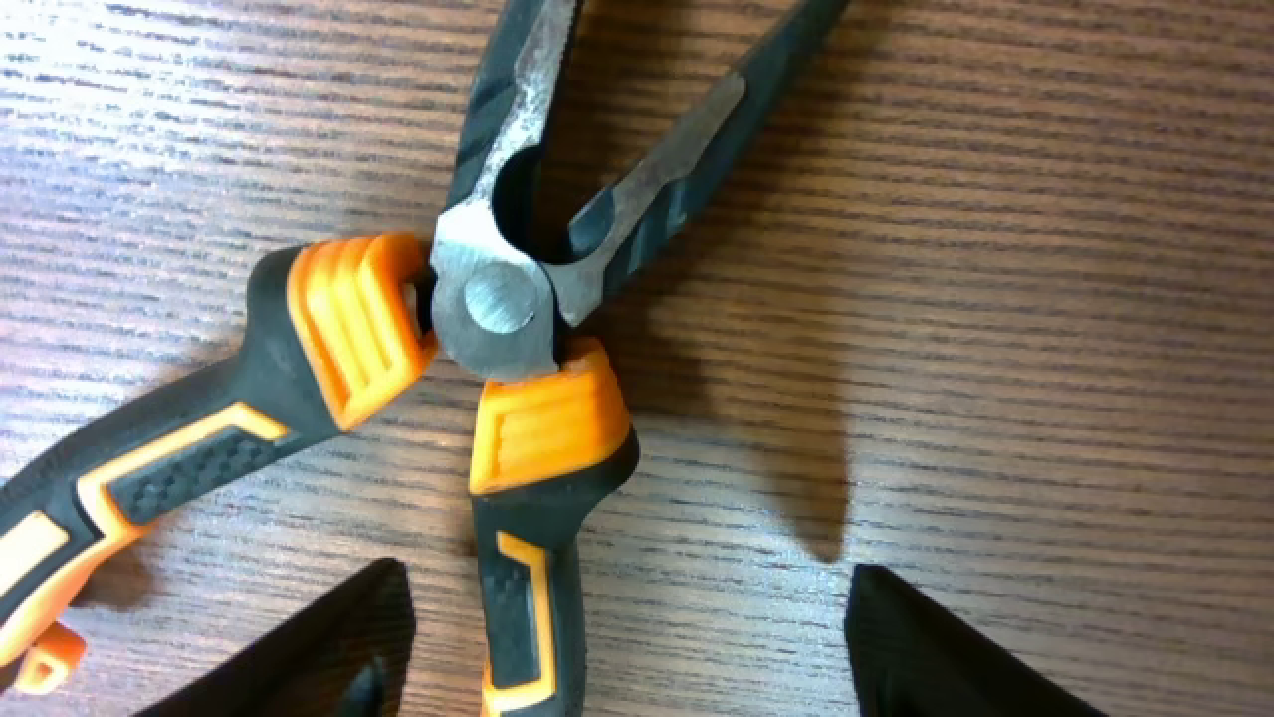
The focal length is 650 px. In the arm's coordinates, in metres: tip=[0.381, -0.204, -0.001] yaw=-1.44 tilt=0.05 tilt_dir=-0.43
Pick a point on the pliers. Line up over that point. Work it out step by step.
Pliers: at (339, 349)
Spot straight below the gripper: (628, 547)
Offset right in the picture ≈ -0.033 m
Offset up in the picture ≈ 0.042 m
Picture right, in the arm's axes = (cos(yaw), sin(yaw)) = (cos(-1.44), sin(-1.44)) = (0.130, -0.991)
Picture up, in the arm's axes = (-sin(yaw), cos(yaw)) = (0.991, 0.130)
Move = offset right × picture right + offset up × picture up = -0.033 × (0.130, -0.991) + 0.042 × (0.991, 0.130) = (0.037, 0.038) m
New position = tip + move = (0.381, -0.204) + (0.037, 0.038) = (0.418, -0.166) m
Length of the move = √(0.037² + 0.038²) = 0.053 m
Lined up to begin with (within 0.02 m)? 0.053 ≥ 0.02, so no
